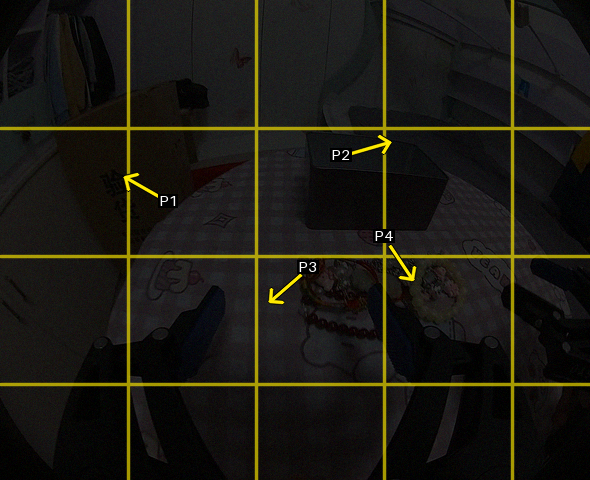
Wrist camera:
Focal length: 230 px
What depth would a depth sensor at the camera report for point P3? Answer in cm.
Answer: 16.2 cm
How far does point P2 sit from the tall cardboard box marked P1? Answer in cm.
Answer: 77.3 cm
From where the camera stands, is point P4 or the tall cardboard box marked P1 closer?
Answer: point P4
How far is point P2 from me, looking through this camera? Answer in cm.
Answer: 25.2 cm
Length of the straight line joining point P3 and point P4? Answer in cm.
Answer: 11.2 cm
